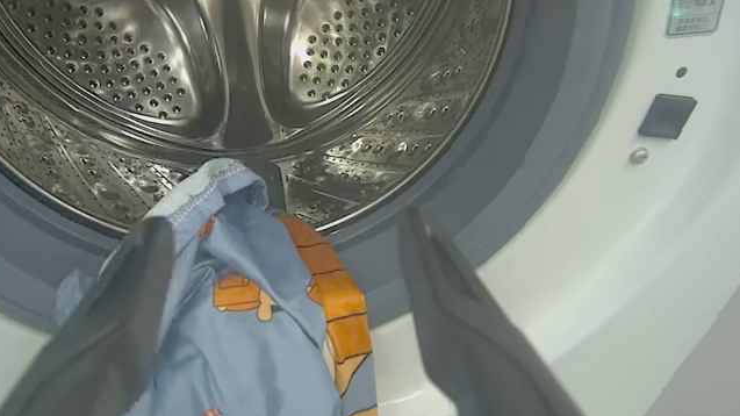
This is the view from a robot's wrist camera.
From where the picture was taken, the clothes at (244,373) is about 27.0 cm away.
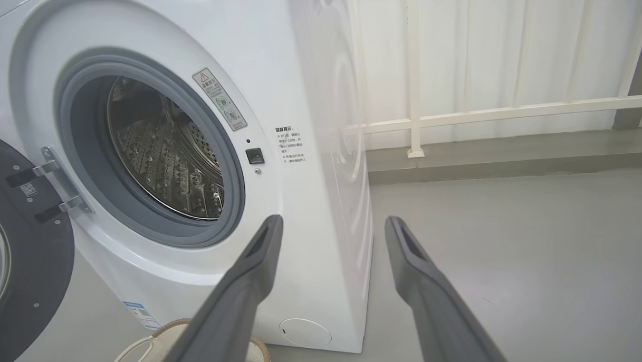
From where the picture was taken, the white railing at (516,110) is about 96.6 cm away.
